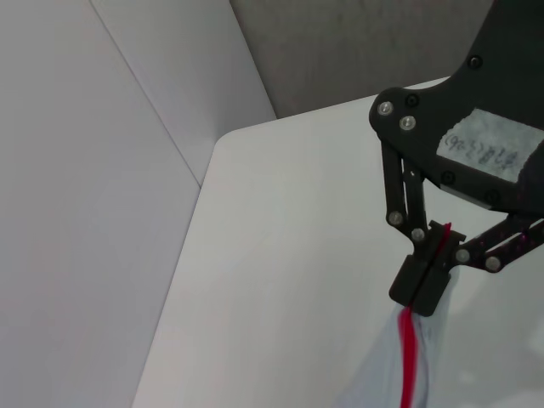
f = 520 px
- What's the camera's distance to pixel column 422, row 230 (millimetres)? Number only.
= 98
- Let me know the depth of pixel column 190, row 76. Give it in millimetres. Number only.
= 312
- Which has the larger depth value, pixel column 448, row 145 or pixel column 292, row 205?
= pixel column 292, row 205
- Is pixel column 257, row 152 less than 180 millimetres from the camera? Write 1 for yes and 0 for no.
= 0
